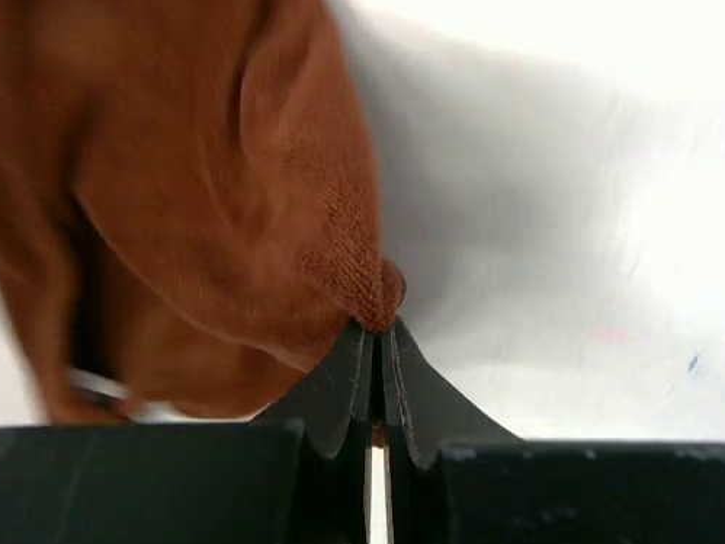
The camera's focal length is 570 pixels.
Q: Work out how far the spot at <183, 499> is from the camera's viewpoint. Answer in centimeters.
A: Approximately 3.2 centimeters.
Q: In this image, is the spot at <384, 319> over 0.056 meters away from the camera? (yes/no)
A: Yes.
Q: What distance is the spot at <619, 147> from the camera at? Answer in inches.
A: Approximately 7.7 inches.
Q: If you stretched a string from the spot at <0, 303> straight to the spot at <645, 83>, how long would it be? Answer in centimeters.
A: Approximately 27.0 centimeters.
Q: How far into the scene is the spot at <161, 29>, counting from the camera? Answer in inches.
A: Approximately 8.1 inches.
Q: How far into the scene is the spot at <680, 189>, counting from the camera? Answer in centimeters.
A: Approximately 19.5 centimeters.
